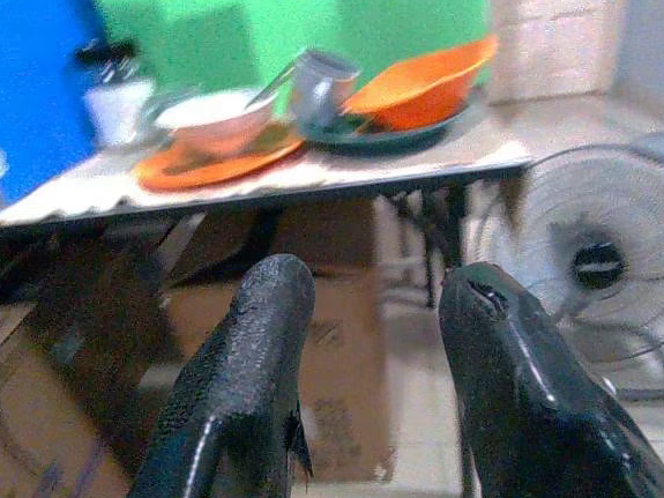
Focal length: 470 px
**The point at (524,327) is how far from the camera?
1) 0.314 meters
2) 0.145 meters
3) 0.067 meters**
3

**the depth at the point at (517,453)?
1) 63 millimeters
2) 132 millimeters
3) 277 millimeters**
1

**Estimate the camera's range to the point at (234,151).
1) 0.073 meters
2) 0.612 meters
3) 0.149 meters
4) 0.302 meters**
2

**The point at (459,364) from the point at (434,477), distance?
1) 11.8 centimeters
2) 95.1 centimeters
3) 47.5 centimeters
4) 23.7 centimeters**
2

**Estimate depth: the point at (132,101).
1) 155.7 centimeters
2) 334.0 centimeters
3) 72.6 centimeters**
3

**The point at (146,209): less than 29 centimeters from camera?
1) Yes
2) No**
2

